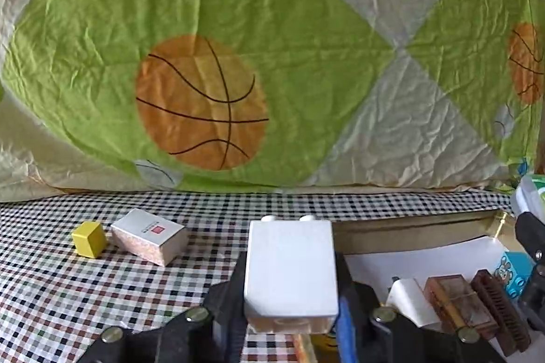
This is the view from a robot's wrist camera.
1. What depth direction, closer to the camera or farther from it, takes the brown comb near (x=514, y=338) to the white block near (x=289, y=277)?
closer
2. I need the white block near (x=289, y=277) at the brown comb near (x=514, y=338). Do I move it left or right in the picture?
right
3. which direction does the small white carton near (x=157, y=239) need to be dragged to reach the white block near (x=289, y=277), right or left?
right
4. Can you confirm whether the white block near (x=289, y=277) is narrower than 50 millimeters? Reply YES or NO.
YES
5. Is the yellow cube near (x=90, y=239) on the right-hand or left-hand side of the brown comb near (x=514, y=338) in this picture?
left
